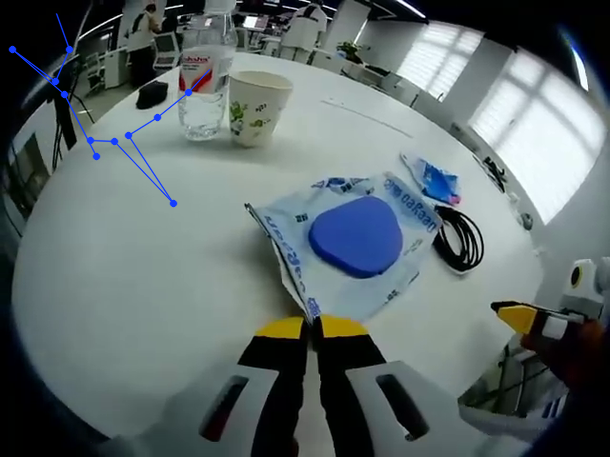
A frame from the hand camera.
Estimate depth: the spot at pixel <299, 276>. Roughly 0.136 metres from the viewpoint.
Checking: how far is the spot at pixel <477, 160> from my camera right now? It's about 1.073 metres away.
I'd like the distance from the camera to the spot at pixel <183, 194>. The depth is 0.154 metres.
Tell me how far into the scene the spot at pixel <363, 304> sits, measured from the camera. Close to 0.144 metres.
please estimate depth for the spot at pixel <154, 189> The spot at pixel <154, 189> sits about 0.145 metres away.
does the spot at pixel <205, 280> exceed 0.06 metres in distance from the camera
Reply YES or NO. YES
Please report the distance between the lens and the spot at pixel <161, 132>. The spot at pixel <161, 132> sits about 0.189 metres away.
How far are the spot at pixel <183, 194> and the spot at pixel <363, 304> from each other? It's about 0.179 metres.
